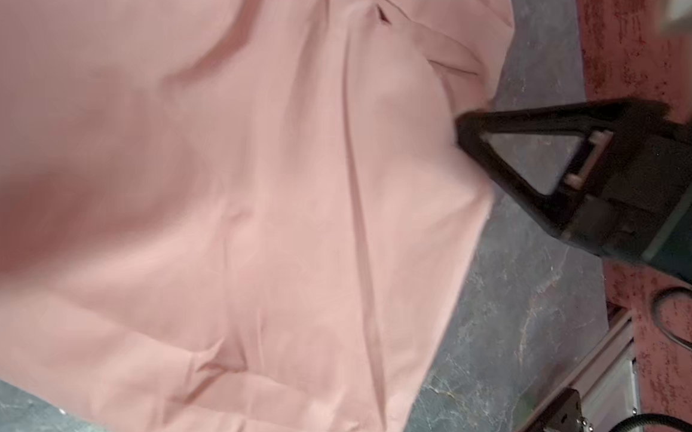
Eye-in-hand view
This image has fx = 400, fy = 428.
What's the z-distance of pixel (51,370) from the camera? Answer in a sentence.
It's about 146 millimeters away.
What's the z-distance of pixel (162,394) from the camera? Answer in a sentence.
It's about 180 millimeters away.
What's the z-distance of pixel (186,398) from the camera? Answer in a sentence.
It's about 188 millimeters away.
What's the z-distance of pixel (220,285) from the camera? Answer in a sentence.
It's about 203 millimeters away.
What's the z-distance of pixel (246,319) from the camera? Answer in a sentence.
It's about 212 millimeters away.
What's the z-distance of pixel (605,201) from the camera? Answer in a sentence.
It's about 208 millimeters away.
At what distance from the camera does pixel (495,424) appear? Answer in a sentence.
I'd estimate 428 millimeters.
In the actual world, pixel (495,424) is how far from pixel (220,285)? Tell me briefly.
approx 344 millimeters
